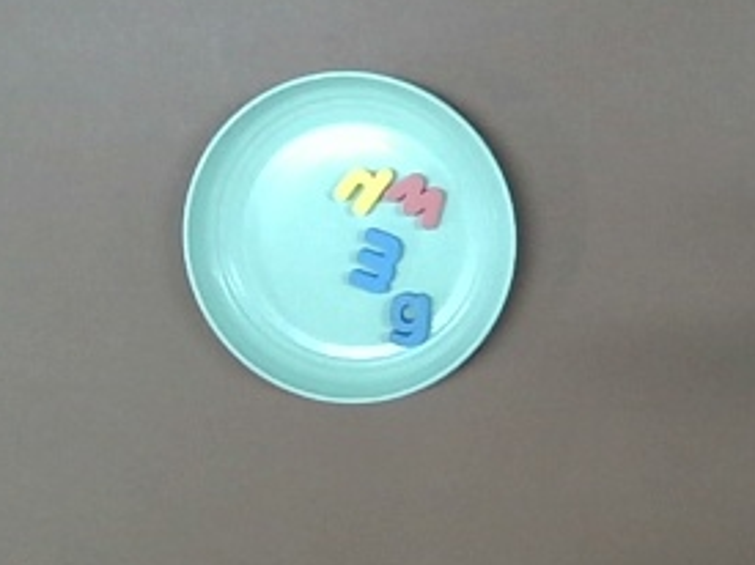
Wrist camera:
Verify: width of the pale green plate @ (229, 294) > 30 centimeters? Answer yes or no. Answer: no
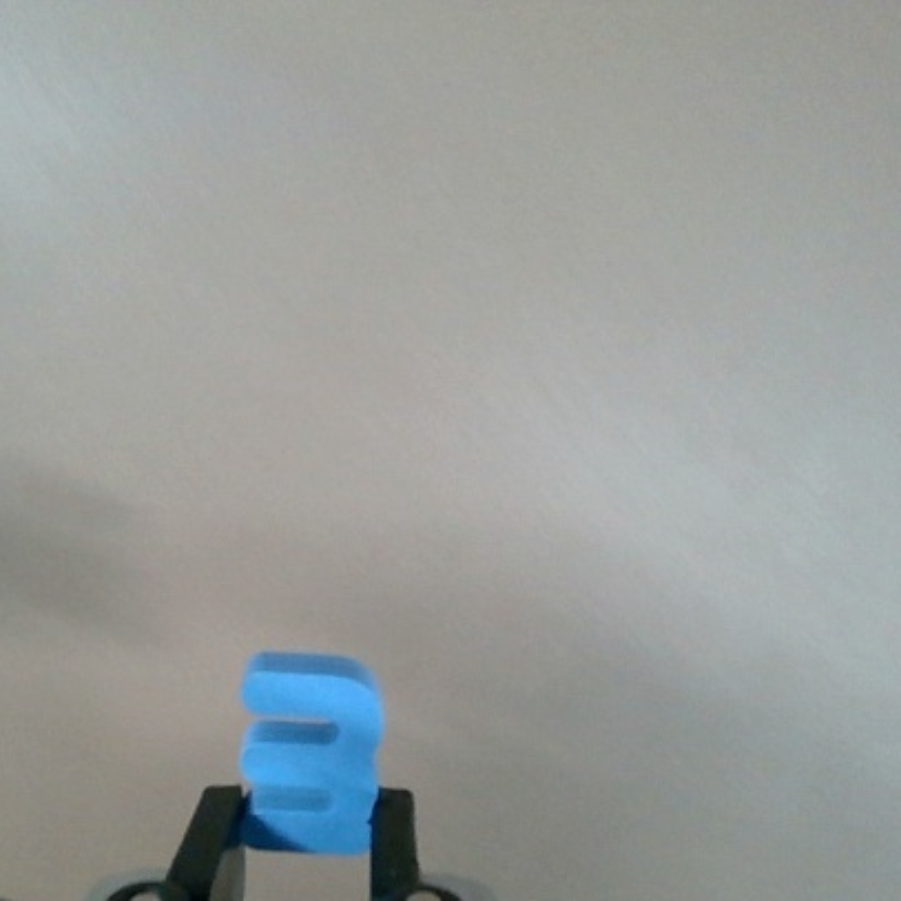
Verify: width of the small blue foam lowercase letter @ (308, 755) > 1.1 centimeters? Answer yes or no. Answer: yes
